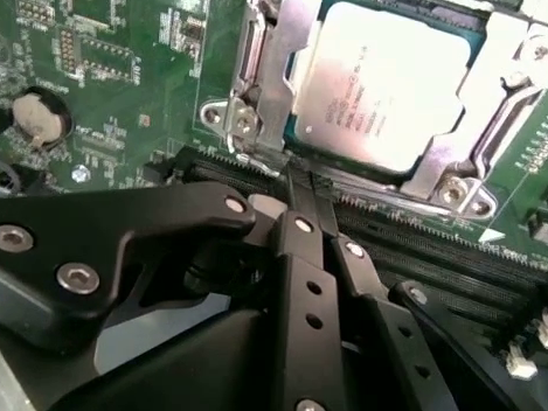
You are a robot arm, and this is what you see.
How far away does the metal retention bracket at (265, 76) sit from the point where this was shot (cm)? About 13.9 centimetres from the camera.
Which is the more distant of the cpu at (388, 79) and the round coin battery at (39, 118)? The round coin battery lies farther out.
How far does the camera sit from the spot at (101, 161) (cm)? Somewhere near 18.5 centimetres.
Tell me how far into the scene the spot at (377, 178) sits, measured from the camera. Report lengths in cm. 15.1 centimetres or so.
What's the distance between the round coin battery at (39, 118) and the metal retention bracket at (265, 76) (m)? Estimated: 0.092 metres.
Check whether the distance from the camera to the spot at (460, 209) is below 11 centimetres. No.
